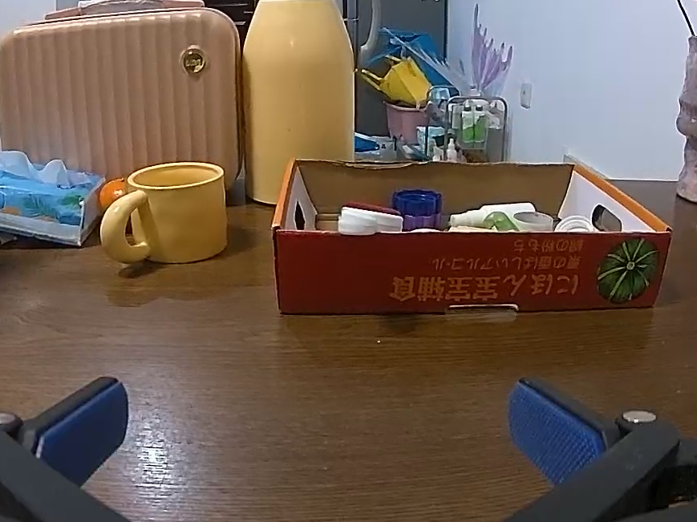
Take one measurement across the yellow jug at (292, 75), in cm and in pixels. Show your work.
Real size ≈ 13.4 cm
Edge pixels: (242, 71), (354, 80)
Size in the image = √((354 - 242)² + (80 - 71)²) = 112 px
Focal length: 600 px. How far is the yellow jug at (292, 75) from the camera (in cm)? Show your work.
Depth = focal length × real size / size in the image = 600 × 13.4 / 112 = 71.8 cm
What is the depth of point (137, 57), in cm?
64.3
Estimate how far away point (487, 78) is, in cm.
244.7
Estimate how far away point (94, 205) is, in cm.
61.6
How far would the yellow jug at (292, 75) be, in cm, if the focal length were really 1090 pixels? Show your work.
Depth = focal length × real size / size in the image = 1090 × 13.4 / 112 = 130.4 cm
